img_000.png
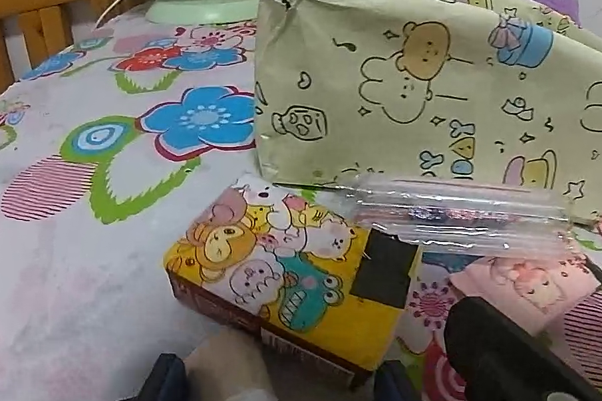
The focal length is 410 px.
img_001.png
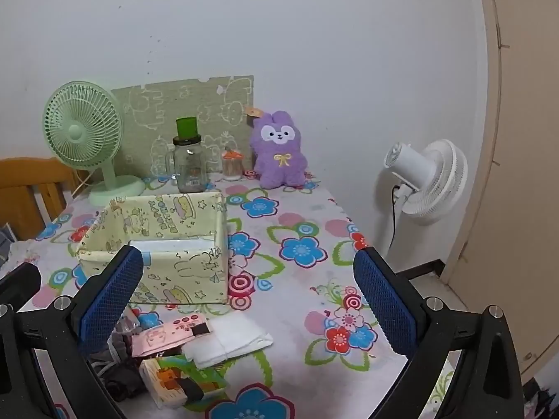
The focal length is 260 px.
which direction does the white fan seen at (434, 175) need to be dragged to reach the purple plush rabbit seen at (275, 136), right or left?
left
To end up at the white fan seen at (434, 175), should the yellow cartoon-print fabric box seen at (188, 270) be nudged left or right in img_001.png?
right
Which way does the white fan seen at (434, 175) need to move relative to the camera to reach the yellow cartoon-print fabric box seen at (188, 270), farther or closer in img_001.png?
closer
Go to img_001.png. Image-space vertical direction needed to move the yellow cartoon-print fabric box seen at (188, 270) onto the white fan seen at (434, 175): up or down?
up
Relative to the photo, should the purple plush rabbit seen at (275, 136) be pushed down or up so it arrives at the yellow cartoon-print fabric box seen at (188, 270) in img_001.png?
down
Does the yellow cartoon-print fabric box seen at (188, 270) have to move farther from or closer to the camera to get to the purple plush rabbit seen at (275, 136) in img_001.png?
farther
